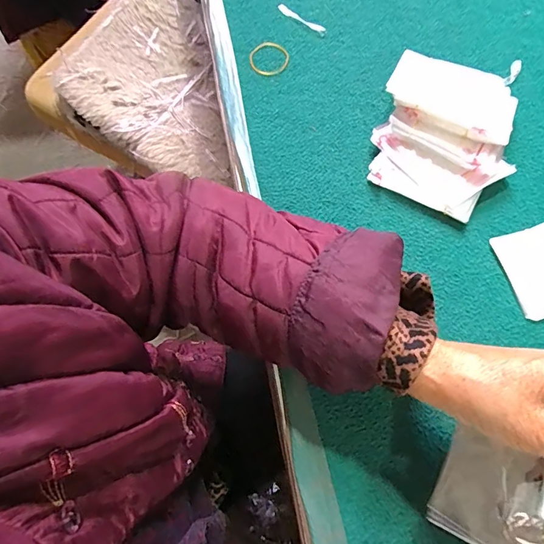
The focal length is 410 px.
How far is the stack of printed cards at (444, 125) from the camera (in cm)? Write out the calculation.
Opposite edges: (447, 61), (447, 215)
Physical size ~ 14.1 cm
Size in the image = 215 - 61 = 154 px
Depth = focal length * physical size / size in the image = 410 * 14.1 / 154 = 37.5 cm
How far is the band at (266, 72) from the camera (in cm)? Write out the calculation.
Opposite edges: (248, 58), (289, 58)
Physical size ~ 4.4 cm
Size in the image = 289 - 248 = 41 px
Depth = focal length * physical size / size in the image = 410 * 4.4 / 41 = 44.0 cm
